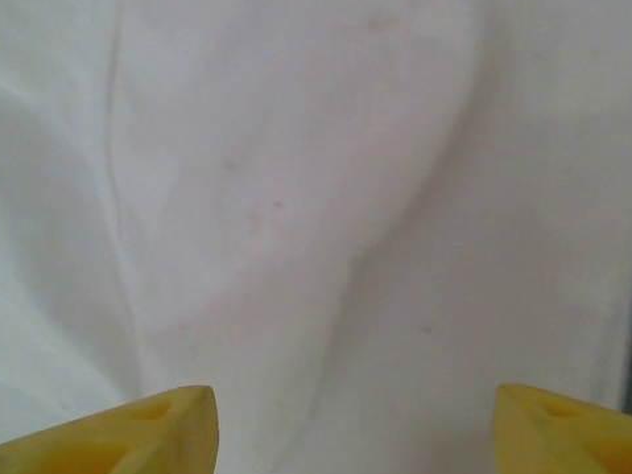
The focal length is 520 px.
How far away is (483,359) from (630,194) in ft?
0.18

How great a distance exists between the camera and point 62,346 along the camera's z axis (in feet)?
0.69

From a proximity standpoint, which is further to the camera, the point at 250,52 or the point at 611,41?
the point at 250,52

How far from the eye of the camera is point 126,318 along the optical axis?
0.19m

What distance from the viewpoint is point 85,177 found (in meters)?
0.20

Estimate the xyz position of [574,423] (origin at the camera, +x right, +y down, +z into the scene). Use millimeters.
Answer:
(37, 27, 73)

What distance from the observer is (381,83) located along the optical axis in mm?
141

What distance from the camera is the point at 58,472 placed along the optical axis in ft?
0.24

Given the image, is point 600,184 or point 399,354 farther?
point 399,354

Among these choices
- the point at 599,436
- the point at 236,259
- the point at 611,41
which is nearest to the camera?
the point at 599,436

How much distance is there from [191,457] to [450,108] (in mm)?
100

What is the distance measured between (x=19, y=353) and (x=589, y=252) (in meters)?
0.21

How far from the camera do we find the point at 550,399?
0.08 metres

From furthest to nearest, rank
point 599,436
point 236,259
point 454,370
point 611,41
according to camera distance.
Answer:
point 236,259, point 454,370, point 611,41, point 599,436

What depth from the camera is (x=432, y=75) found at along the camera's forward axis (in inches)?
5.28

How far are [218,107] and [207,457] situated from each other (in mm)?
109

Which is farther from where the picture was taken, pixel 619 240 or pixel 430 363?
pixel 430 363

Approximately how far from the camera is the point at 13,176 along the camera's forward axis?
0.21 meters

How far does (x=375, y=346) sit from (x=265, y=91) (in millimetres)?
83

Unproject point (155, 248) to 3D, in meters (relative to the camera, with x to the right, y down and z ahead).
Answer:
(-0.056, 0.004, 0.185)

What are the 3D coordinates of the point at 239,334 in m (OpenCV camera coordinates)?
(-0.025, 0.032, 0.172)

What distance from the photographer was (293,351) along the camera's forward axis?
163mm

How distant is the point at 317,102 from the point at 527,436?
10.6cm
